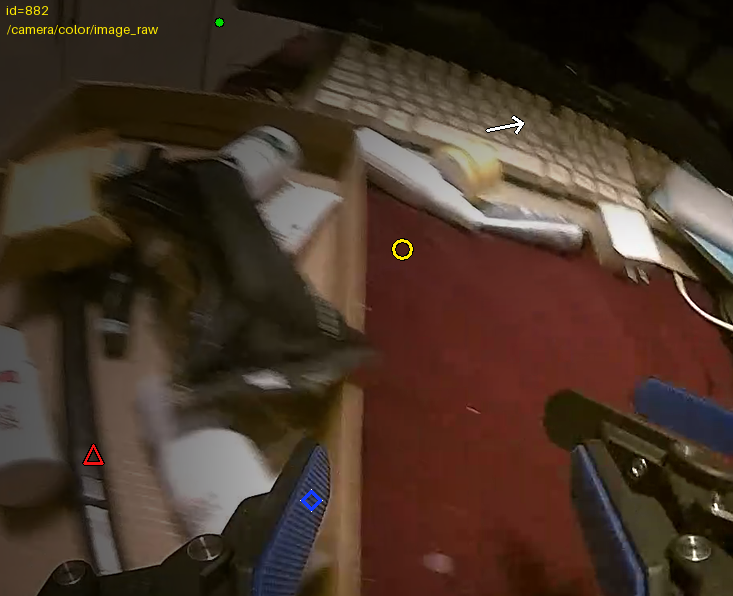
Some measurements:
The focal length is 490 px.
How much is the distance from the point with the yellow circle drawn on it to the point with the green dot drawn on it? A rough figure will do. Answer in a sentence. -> Taking depth into account, the point with the yellow circle drawn on it and the point with the green dot drawn on it are 161 centimetres apart.
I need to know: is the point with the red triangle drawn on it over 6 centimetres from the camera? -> Yes.
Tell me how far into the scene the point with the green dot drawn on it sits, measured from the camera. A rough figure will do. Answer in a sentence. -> From the lens, the point with the green dot drawn on it is about 148 centimetres away.
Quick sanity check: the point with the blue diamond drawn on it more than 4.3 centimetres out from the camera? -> Yes.
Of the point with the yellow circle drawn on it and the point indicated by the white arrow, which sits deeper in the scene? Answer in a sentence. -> Out of the point with the yellow circle drawn on it and the point indicated by the white arrow, the one further from the camera is the point indicated by the white arrow.
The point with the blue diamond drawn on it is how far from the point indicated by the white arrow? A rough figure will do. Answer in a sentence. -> The point indicated by the white arrow and the point with the blue diamond drawn on it sit about 37 centimetres from each other.
